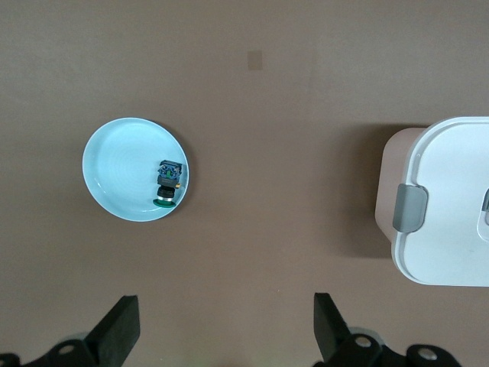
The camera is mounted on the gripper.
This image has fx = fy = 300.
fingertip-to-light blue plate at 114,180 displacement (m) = left: 0.230 / up: 0.042 / forward: 0.376
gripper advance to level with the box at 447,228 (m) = 0.232
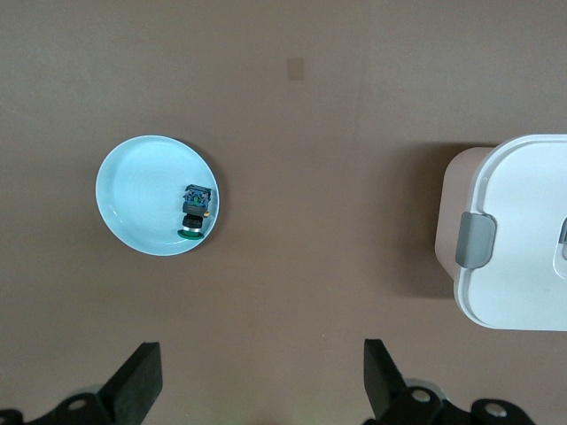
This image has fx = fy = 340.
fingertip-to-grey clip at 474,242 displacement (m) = right: 0.223 / up: 0.013 / forward: 0.225
